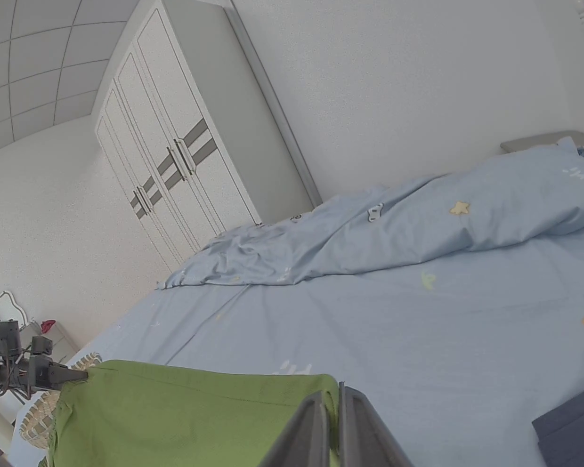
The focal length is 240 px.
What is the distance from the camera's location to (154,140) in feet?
5.025

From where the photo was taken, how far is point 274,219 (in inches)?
54.77

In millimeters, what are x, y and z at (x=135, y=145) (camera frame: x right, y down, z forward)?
(-1193, -688, 1691)

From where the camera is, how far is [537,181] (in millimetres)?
280

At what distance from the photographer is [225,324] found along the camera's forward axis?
46.7 centimetres

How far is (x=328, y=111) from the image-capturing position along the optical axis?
138.0cm

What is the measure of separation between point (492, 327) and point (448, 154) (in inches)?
47.71

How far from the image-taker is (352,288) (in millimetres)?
380

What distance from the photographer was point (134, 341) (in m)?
0.622

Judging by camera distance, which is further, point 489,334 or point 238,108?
point 238,108

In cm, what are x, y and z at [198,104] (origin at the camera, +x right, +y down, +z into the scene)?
(-50.1, -67.9, 120.6)

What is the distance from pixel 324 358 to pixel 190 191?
1.530 meters

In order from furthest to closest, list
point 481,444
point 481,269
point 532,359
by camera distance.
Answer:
point 481,269 → point 532,359 → point 481,444

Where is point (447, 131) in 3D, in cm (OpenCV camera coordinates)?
(76.4, -54.7, 105.6)

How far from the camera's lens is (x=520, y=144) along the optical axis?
0.748 meters

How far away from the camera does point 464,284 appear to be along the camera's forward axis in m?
0.260

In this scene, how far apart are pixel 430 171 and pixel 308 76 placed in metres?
0.895

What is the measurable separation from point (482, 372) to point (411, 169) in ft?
4.250

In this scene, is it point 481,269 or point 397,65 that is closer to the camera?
point 481,269

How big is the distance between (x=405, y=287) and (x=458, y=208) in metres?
0.165

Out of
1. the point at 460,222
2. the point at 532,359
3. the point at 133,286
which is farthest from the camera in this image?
the point at 133,286

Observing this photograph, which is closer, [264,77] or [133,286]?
[264,77]

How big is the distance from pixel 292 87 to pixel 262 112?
24.1 cm
